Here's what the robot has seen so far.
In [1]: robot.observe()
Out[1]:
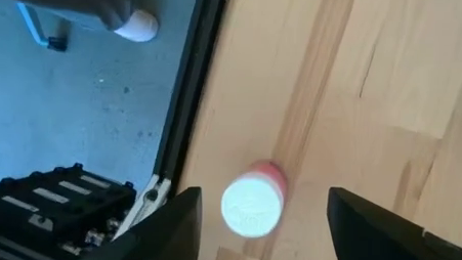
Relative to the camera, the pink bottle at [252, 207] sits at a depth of 20.8 centimetres.
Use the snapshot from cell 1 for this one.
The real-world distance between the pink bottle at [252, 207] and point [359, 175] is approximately 10.9 centimetres.
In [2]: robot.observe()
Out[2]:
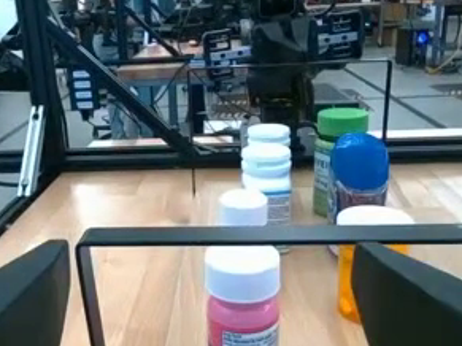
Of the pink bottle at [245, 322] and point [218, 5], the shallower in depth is the pink bottle at [245, 322].
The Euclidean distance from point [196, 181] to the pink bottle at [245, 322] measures 50.4 centimetres.
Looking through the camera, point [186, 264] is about 43.4 centimetres away.
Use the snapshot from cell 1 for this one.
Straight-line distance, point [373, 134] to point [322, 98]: 5.0 centimetres.
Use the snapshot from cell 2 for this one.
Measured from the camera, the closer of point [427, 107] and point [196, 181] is point [196, 181].
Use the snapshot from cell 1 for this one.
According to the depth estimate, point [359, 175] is 26.8 centimetres from the camera.
